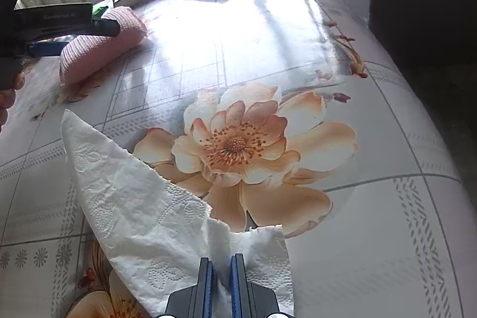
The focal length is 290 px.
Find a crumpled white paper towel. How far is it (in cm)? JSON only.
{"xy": [144, 209], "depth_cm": 13.7}
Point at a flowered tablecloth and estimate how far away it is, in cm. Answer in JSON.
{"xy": [357, 265], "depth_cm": 11.1}
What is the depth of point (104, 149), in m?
0.151
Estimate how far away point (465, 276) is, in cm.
9.4
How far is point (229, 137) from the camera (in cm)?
16.4
